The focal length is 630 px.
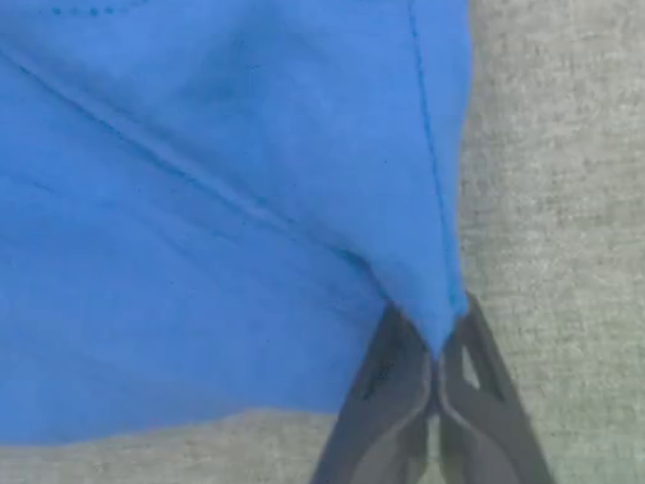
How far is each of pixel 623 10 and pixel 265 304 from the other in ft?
0.257

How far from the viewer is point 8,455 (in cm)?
14.1

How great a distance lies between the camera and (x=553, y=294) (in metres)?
0.097

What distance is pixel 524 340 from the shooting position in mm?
99

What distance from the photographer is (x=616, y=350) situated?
0.309ft

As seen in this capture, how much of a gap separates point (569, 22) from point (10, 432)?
0.429 feet

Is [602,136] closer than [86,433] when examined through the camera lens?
Yes

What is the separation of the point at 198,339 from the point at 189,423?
0.019 metres

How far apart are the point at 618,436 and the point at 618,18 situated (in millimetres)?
67

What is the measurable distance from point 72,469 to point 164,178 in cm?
6.3

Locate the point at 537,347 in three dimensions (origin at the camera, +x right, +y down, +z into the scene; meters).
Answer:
(0.035, 0.017, 0.098)

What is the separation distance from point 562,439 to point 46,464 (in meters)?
0.103

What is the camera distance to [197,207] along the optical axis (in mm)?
120

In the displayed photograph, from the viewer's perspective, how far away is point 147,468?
0.412 ft

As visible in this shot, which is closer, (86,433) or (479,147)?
(479,147)

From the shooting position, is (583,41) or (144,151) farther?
(144,151)

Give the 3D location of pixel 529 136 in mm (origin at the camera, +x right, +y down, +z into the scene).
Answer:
(34, -17, 100)

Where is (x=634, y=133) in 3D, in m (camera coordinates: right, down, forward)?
(0.049, -0.017, 0.094)

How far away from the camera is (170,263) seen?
11.8 cm

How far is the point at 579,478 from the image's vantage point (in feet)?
0.310

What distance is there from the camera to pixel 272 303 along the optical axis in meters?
0.115
